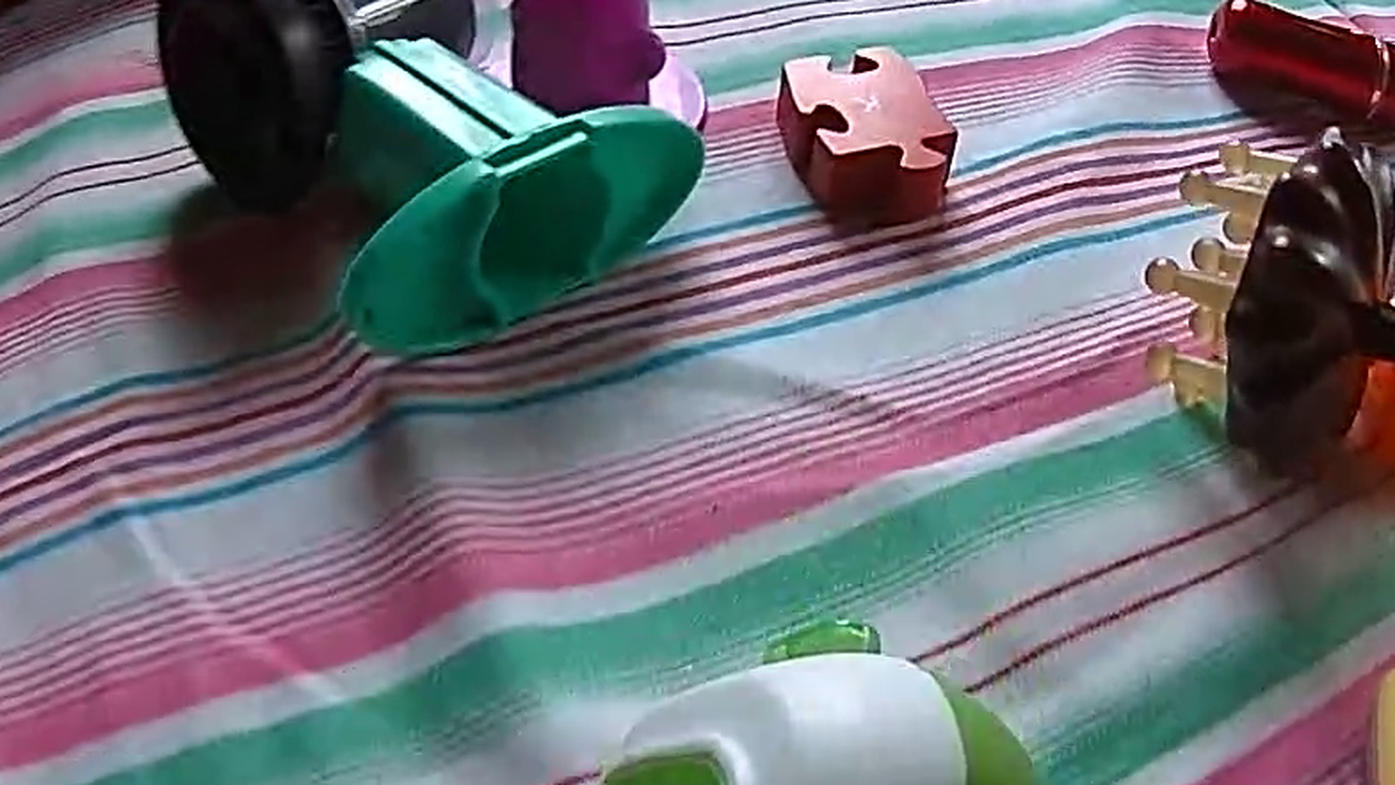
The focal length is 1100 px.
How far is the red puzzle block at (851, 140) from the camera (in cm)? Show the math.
Physical size ≈ 3.6 cm
Opposite edges: (785, 150), (953, 126)
Size in the image = √((953 - 785)² + (150 - 126)²) = 170 px
Depth = focal length · physical size / size in the image = 1100 · 3.6 / 170 = 23.3 cm
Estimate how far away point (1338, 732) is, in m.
0.165
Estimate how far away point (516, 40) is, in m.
0.211
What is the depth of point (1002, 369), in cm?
20.3
